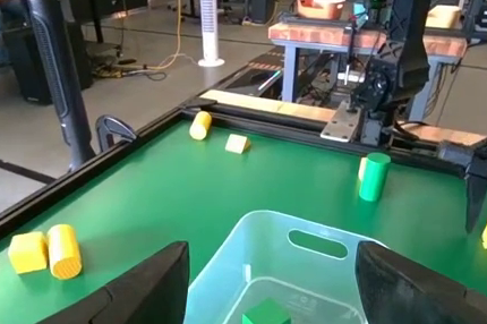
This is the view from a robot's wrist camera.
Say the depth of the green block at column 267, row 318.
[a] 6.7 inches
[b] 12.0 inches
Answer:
[b] 12.0 inches
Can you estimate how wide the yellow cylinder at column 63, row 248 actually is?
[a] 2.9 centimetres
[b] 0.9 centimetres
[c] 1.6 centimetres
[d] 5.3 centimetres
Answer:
[a] 2.9 centimetres
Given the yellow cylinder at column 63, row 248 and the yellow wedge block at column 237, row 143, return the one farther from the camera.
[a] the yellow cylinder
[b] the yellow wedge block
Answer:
[b] the yellow wedge block
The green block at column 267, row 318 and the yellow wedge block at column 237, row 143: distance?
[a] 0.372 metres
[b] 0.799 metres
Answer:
[a] 0.372 metres
